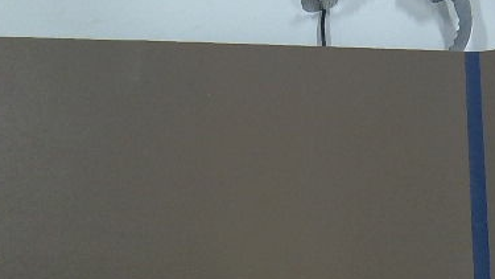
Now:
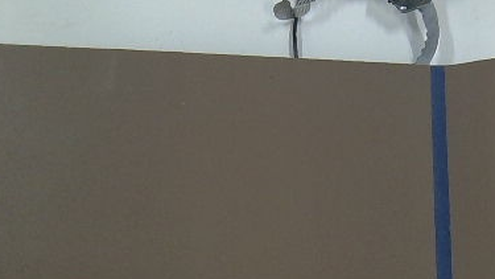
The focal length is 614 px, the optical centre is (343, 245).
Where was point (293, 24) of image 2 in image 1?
[321, 16]
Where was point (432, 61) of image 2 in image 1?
[466, 48]
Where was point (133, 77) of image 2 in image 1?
[159, 68]
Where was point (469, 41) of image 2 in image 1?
out of view
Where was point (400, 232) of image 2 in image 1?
[434, 224]
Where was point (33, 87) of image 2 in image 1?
[59, 80]
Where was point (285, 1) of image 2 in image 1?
out of view
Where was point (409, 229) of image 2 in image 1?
[444, 221]
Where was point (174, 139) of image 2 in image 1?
[201, 130]
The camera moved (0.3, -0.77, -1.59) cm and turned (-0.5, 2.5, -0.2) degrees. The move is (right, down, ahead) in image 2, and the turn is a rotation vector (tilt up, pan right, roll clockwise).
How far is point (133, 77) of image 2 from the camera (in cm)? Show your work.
Same point in image 1: (159, 68)
Lens distortion: small
Without the rotation = (159, 68) rotated by (0.5, -2.5, 0.2) degrees = (130, 59)
Shift in y = 59 − 77 = -18 px
Pixels from centre = 59 − 245 = -186 px
Depth = (focal length × move down − pixels from centre × move ahead) / shift = (614 × (-0.77) − (-186) × (-1.59)) / (-18) = (-472.78 − 295.74) / (-18) = -768.52 / (-18) = 42.7 cm
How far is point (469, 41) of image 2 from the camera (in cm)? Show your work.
Same point in image 1: out of view, so can't triangulate
Estimated depth ≈ 58.4 cm
